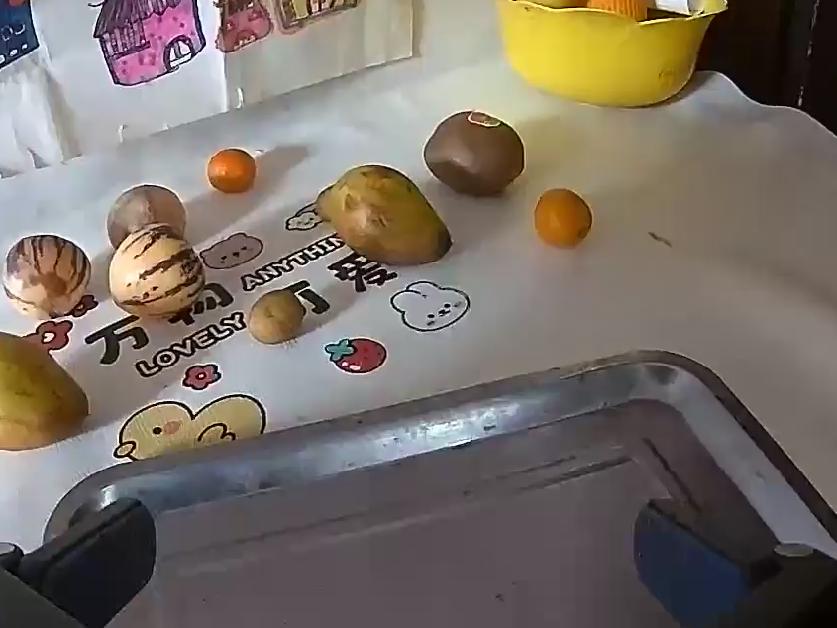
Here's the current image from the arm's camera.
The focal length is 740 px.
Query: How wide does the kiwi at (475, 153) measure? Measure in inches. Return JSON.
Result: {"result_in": 2.4}
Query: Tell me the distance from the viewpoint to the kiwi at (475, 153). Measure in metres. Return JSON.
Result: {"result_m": 0.464}
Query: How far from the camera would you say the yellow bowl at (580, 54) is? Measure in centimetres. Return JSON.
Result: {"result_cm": 53.7}
